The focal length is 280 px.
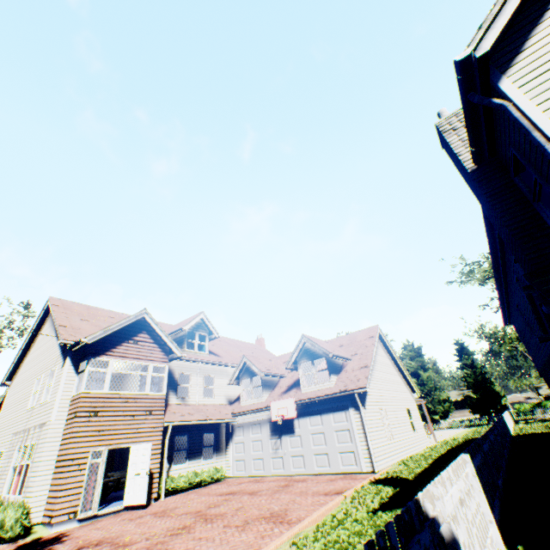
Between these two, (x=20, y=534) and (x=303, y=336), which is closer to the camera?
(x=20, y=534)

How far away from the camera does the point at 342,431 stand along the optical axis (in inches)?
547

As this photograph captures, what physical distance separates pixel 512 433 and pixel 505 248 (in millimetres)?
20268

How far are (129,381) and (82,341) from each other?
767 cm

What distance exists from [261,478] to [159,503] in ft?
17.8

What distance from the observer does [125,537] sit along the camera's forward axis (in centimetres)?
839

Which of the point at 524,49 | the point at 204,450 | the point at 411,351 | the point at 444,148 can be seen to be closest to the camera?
the point at 524,49

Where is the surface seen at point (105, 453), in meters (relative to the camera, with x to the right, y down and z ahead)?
(-7.44, 7.82, 12.05)

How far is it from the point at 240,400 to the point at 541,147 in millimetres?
19928

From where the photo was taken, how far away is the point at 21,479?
12.0 meters

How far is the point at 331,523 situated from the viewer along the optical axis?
6754 mm

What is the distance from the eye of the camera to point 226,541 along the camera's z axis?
22.6 feet

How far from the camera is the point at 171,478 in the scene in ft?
46.8

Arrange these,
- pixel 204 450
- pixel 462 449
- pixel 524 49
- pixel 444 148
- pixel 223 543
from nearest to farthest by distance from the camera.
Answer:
pixel 524 49
pixel 223 543
pixel 444 148
pixel 462 449
pixel 204 450

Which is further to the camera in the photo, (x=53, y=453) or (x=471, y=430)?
(x=471, y=430)

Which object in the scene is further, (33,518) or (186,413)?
(186,413)

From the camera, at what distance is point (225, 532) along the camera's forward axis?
7539 mm

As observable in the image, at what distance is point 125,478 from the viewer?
1727 centimetres

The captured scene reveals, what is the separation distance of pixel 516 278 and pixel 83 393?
18.6 meters

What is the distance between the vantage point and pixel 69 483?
10.8 meters

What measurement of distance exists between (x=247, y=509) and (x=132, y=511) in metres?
5.70

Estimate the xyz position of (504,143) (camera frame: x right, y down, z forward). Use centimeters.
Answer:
(460, -265, 553)

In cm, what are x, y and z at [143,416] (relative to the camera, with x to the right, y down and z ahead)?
(-662, 714, 1388)
